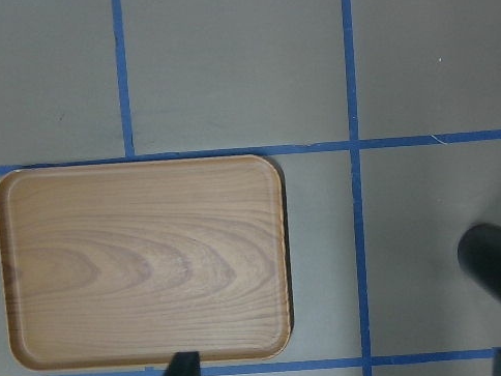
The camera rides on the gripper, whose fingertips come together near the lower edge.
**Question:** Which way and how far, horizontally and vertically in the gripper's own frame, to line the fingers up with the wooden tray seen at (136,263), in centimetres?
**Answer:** Left by 20.2 centimetres, down by 6.5 centimetres

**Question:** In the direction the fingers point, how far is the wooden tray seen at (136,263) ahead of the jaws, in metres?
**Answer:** Around 0.362 metres

